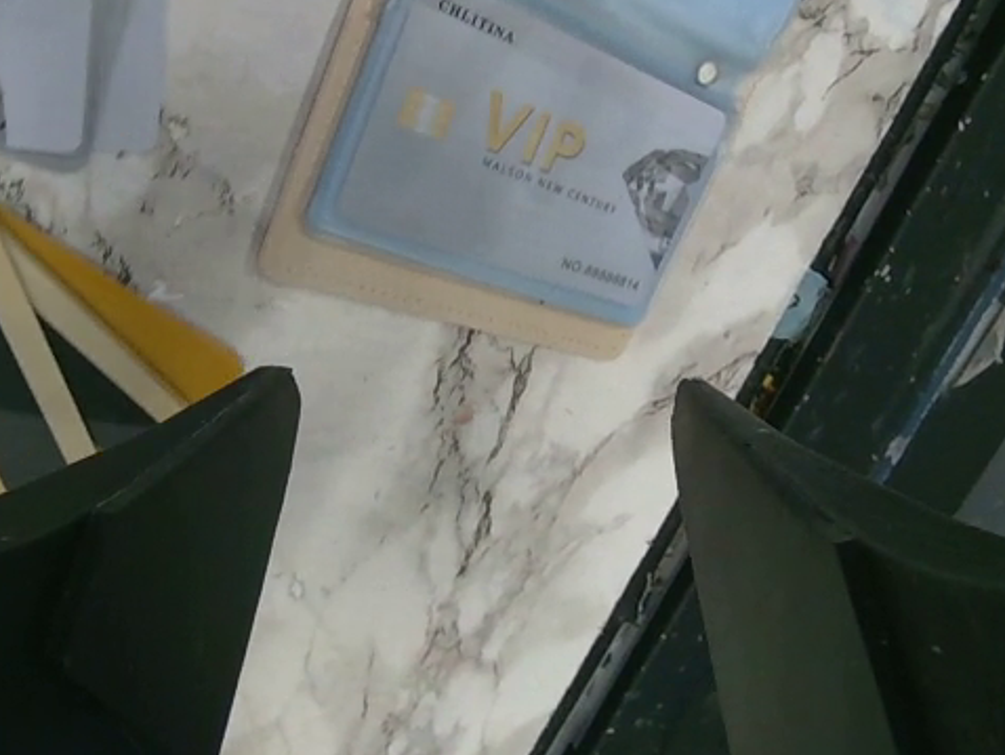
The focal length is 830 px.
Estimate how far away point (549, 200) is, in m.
0.193
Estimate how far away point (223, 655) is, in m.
0.117
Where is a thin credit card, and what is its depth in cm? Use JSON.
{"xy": [514, 160], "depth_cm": 18.5}
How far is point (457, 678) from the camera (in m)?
0.263
